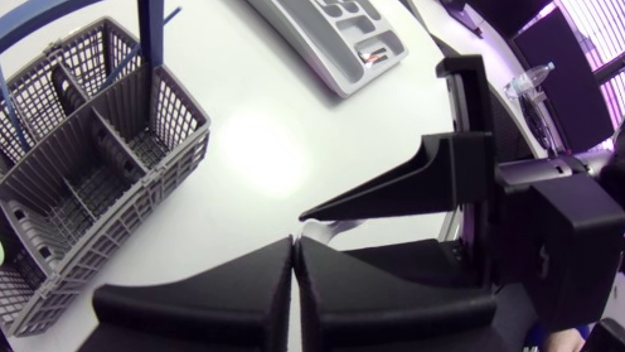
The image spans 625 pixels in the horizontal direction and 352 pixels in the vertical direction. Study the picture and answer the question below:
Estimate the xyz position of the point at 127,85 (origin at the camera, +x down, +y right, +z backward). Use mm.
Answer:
(-71, -144, -182)

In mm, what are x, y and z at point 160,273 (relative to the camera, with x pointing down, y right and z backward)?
(96, -147, -240)

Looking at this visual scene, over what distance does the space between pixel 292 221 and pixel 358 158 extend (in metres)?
0.148

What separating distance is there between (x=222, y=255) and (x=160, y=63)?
0.194m

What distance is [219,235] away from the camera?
11.16 inches

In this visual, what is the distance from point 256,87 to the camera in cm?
36.8

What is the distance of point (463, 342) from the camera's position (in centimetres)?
3.8

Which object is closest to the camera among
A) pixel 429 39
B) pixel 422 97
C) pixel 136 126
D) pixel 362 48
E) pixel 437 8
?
pixel 136 126

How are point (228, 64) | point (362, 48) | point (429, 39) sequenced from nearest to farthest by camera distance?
point (228, 64), point (362, 48), point (429, 39)

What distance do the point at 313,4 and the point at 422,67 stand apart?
0.348 meters

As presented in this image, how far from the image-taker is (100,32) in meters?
0.182

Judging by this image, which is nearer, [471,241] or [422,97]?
[471,241]

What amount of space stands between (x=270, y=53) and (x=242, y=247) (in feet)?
0.935

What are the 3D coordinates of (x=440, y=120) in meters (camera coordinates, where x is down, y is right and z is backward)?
(-0.122, 0.288, -0.587)

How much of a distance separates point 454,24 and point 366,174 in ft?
3.322

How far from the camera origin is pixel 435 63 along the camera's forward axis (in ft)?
2.269

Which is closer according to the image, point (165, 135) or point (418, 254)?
point (418, 254)

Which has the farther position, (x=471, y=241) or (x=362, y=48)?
(x=362, y=48)

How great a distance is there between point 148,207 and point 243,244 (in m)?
0.120

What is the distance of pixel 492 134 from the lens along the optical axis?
10.6 centimetres

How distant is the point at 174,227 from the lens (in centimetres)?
26.2

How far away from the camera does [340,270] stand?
0.067m

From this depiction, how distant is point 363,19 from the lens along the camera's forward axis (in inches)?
20.20
